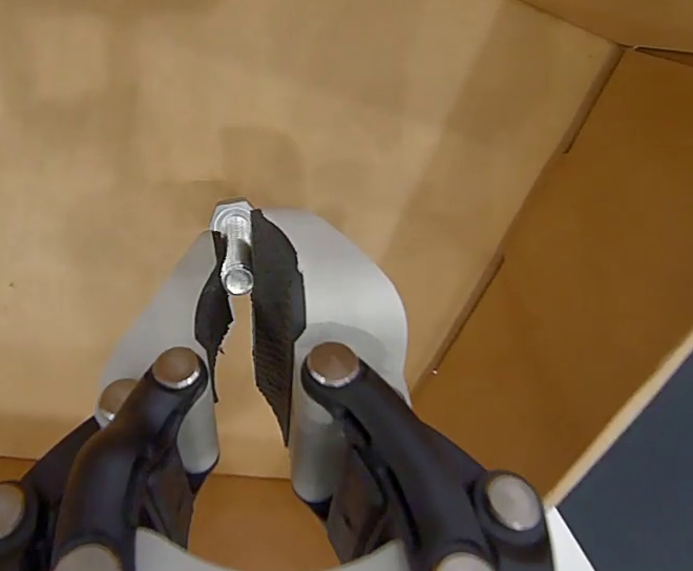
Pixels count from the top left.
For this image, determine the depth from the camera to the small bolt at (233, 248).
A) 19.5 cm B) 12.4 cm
B
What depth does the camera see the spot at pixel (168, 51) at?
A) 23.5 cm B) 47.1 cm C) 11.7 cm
C
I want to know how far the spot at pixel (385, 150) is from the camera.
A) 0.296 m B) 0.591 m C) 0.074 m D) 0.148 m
D
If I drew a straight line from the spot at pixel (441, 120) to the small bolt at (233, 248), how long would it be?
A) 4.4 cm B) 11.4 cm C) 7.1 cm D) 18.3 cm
C
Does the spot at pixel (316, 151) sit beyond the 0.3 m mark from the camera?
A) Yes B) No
B
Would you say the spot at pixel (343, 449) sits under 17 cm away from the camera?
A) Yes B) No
A
